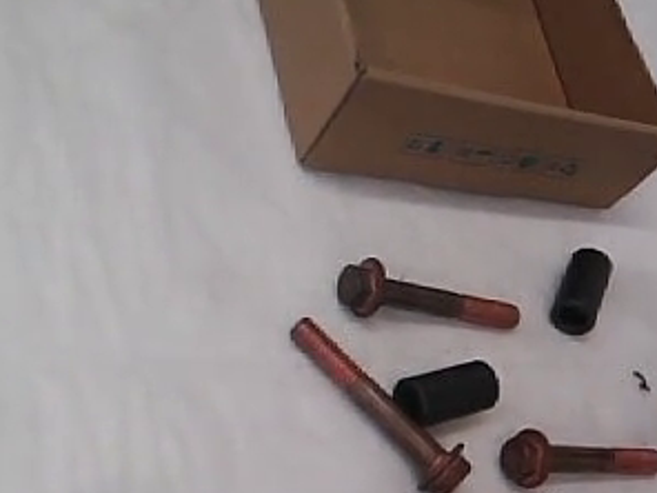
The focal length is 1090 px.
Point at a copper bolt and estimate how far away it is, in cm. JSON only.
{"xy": [445, 471], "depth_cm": 34.4}
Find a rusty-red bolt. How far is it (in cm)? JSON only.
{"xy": [529, 456], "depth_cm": 36.6}
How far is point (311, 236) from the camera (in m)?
0.377
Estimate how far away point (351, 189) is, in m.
0.397
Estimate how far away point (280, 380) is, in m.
0.343
